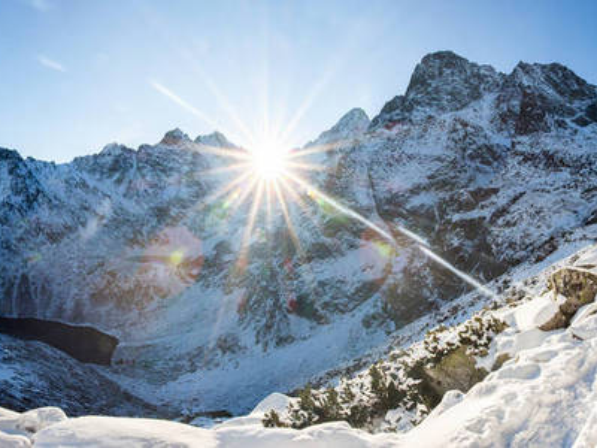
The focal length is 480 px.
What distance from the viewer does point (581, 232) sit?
2392 inches

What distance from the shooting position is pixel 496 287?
53.1 meters

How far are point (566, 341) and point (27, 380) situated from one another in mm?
50658

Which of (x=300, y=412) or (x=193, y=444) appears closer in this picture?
(x=193, y=444)

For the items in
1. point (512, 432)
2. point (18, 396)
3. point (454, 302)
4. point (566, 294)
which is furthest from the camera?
point (454, 302)

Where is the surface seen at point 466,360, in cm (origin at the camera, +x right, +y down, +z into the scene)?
(474, 398, 1483)

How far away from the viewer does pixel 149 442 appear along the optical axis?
889cm

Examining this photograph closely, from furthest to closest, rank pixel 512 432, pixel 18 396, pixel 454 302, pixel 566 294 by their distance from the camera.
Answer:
pixel 454 302 > pixel 18 396 > pixel 566 294 > pixel 512 432

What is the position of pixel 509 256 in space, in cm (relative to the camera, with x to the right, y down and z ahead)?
(2799, 435, 7019)

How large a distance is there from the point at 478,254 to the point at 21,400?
6477cm

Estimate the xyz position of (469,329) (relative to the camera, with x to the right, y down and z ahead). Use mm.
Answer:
(5436, 3458, 16736)

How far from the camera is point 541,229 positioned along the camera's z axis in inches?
2820

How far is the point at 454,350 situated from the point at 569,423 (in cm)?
722

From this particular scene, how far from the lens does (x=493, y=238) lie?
76946 mm

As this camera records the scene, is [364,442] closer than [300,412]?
Yes

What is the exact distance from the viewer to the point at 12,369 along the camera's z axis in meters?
47.3

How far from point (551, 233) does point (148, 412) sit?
191ft

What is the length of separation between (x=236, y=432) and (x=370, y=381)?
29.8 feet

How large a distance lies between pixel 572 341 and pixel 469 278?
214 ft

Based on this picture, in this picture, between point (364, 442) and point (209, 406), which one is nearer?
point (364, 442)

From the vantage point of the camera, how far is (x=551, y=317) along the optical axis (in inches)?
546

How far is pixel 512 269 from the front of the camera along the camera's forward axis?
6364cm

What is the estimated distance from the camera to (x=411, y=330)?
5868 cm
